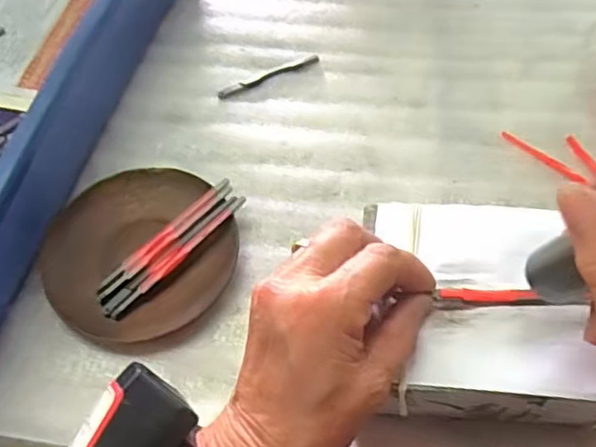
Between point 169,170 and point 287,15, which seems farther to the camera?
point 287,15

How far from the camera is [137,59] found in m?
0.461

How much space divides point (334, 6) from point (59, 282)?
11.63 inches

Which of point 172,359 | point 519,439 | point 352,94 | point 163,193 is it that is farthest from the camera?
point 352,94

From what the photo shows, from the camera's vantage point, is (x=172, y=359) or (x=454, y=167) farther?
(x=454, y=167)

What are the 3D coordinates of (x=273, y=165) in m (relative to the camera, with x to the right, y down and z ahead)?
(-0.017, -0.039, 0.413)

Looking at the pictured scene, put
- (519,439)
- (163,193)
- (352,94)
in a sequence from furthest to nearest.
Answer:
(352,94)
(163,193)
(519,439)

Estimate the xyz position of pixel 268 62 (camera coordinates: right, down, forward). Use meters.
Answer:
(-0.023, -0.123, 0.462)

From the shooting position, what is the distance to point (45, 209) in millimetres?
382

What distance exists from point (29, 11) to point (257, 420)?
0.411m

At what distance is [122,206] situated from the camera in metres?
0.390

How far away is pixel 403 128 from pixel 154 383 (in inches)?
10.52

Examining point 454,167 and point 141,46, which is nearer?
point 454,167

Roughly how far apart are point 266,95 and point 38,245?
18.7cm

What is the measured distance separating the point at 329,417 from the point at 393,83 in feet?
0.909

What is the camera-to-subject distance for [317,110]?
43.6 centimetres

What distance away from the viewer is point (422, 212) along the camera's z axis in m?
0.320

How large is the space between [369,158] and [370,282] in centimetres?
17.7

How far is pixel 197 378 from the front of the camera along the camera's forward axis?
347 millimetres

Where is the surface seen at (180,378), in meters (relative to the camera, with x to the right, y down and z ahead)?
(-0.066, 0.087, 0.344)

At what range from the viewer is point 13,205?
0.338 metres

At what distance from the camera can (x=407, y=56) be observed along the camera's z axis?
45.4 centimetres

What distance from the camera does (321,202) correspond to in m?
0.400
